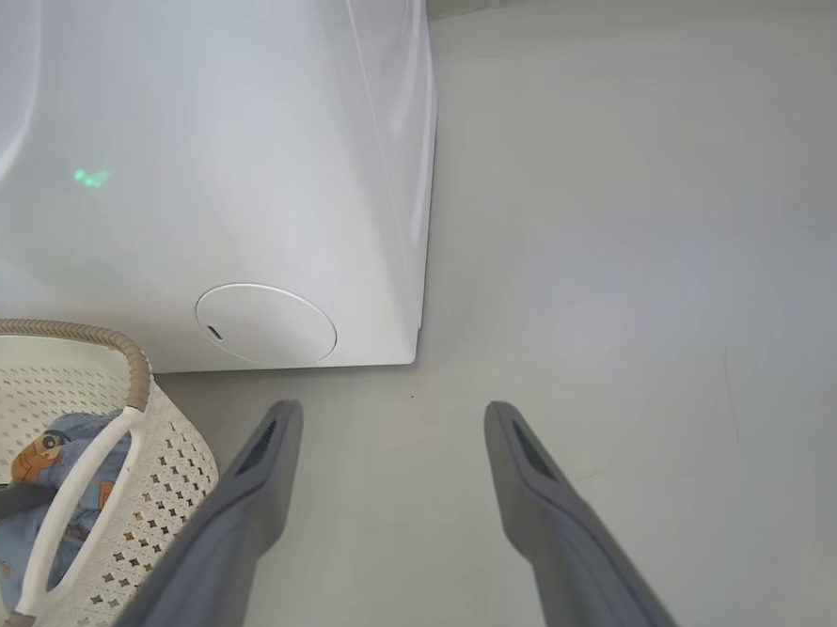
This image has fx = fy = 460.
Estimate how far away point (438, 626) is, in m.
0.278
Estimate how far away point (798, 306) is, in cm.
34.1
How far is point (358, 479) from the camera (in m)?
0.345
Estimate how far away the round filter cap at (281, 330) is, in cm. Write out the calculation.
True span: about 10.6 cm
Edge pixels: (196, 302), (333, 348)
Span in pixels = sqrt((333 - 196)^2 + (348 - 302)^2) = 145 px
Depth = focal length * true span / span in pixels = 460 * 10.6 / 145 = 33.6 cm
